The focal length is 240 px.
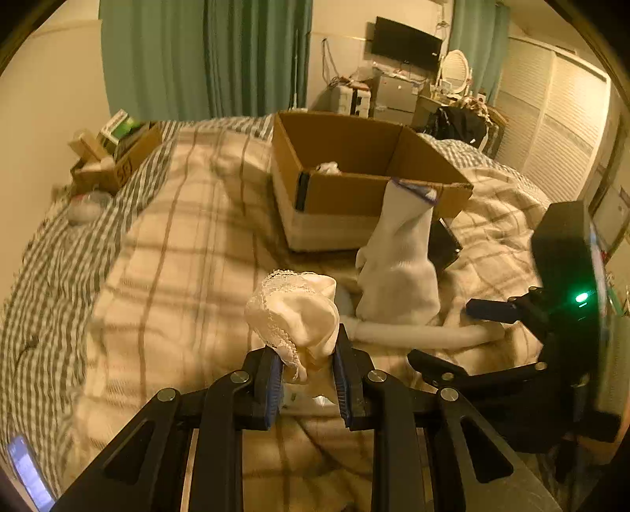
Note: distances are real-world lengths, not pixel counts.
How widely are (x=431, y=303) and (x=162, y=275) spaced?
237 mm

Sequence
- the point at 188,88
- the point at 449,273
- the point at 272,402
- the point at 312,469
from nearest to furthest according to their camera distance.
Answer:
the point at 272,402, the point at 312,469, the point at 449,273, the point at 188,88

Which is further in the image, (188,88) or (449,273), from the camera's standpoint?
(188,88)

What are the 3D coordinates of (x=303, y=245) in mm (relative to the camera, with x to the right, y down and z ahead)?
(-2, -24, 238)

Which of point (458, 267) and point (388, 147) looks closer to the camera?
point (458, 267)

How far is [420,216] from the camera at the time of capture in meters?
0.174

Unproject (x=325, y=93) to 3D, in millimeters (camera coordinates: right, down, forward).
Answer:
(182, -1658, 1842)

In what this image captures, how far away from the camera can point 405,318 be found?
187mm

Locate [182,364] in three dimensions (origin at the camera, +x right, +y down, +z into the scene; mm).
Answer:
(-82, 63, 137)

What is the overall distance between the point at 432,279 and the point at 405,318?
0.040 m

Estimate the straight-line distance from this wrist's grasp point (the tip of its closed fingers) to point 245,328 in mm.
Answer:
83

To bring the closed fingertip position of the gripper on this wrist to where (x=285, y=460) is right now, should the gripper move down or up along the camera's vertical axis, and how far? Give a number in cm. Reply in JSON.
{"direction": "down", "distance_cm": 8.3}

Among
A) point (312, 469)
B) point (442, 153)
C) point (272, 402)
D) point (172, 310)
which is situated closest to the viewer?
point (272, 402)

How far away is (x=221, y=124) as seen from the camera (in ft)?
1.266

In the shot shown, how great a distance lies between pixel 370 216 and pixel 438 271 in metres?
0.097

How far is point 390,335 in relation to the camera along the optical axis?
7.36 inches

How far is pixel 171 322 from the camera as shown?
0.168m

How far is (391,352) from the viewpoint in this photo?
18.2cm

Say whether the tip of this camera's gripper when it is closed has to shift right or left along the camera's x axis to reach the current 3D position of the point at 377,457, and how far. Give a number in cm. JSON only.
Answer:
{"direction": "right", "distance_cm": 2.0}

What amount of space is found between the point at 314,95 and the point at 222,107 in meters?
0.875

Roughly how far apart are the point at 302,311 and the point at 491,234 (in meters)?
0.364

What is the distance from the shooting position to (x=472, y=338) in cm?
16.1

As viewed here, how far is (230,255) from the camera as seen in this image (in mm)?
225

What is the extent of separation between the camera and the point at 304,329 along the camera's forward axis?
9.8 centimetres

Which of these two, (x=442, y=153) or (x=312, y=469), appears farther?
(x=442, y=153)

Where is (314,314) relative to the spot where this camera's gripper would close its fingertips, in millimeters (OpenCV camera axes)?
(4, -16, -31)

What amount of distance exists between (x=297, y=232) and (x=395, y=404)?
18.3 cm
